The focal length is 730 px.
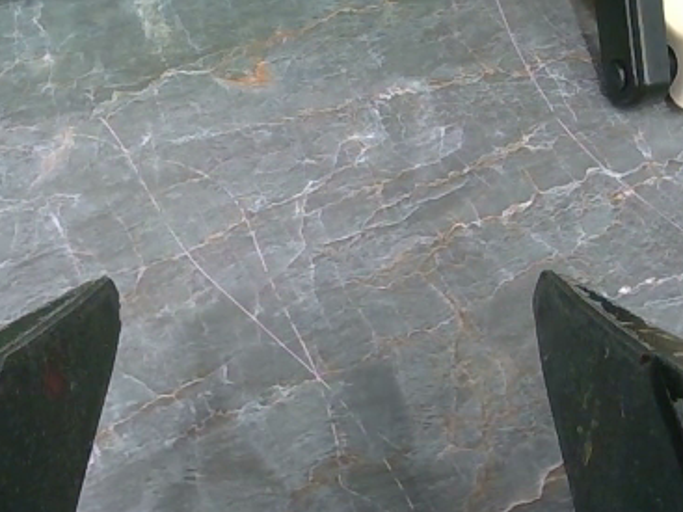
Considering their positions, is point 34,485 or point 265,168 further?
point 265,168

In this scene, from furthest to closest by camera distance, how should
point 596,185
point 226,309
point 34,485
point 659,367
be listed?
point 596,185 > point 226,309 > point 34,485 > point 659,367

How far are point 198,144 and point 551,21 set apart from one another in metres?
0.15

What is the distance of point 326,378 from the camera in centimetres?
22.2

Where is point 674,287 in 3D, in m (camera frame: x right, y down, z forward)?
(0.108, 0.010, 0.237)

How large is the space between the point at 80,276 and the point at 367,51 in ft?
0.45

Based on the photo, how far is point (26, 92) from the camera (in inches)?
10.68

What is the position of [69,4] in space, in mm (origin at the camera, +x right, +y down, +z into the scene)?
(-112, -104, 292)

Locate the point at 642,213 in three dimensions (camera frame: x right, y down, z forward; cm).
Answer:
(10.3, -1.5, 24.9)

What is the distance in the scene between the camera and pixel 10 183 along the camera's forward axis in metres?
0.25

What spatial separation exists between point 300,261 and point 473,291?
0.06m

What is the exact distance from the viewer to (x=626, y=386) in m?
0.10

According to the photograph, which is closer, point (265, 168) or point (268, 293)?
point (268, 293)

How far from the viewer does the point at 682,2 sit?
259 millimetres

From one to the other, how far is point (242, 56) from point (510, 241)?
0.410 ft

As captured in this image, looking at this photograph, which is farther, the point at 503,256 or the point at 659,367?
the point at 503,256

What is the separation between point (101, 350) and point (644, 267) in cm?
17.6

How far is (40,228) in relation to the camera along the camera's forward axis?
244 mm

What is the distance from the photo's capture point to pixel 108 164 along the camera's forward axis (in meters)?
0.26

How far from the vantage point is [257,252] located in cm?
24.1

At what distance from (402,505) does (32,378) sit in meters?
0.12

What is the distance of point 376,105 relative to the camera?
0.27m

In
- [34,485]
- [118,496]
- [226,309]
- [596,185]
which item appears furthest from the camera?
[596,185]
